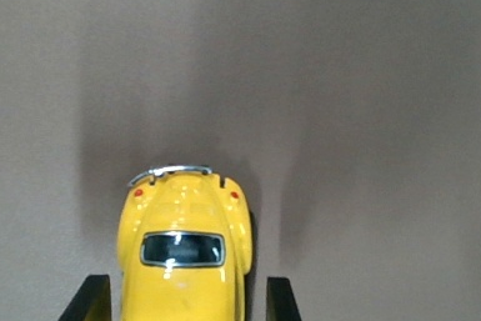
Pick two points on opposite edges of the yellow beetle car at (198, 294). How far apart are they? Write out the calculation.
Actual size ≈ 4.1 cm
Edges: (123, 293), (244, 296)
Apparent size = √((244 − 123)² + (296 − 293)²) = 121 px
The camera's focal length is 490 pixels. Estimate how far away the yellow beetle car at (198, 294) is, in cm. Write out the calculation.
Depth = focal length × actual size / apparent size = 490 × 4.1 / 121 = 16.6 cm
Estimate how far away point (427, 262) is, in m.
0.185
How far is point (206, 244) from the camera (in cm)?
15.9
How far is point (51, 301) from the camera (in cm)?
18.2
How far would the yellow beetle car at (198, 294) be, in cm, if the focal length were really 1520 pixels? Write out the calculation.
Depth = focal length × actual size / apparent size = 1520 × 4.1 / 121 = 51.5 cm
